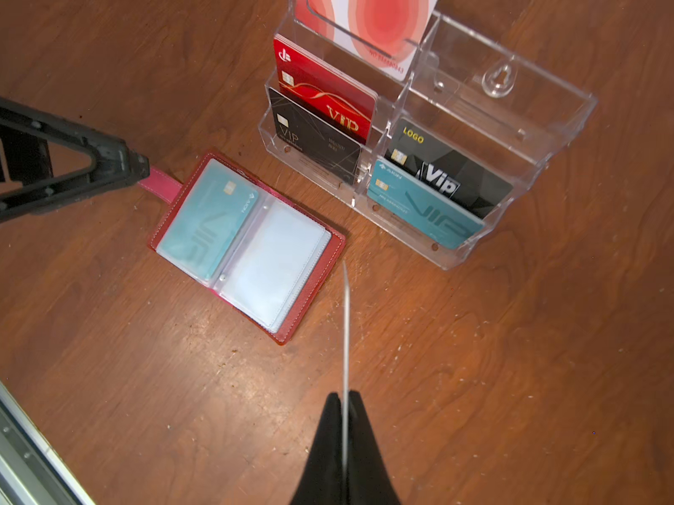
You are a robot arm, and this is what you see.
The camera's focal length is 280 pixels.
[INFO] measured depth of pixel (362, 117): 8 inches
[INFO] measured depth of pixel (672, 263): 9 inches
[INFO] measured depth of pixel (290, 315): 10 inches
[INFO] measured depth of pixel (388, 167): 8 inches
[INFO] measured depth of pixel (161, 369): 10 inches
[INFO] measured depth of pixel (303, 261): 10 inches
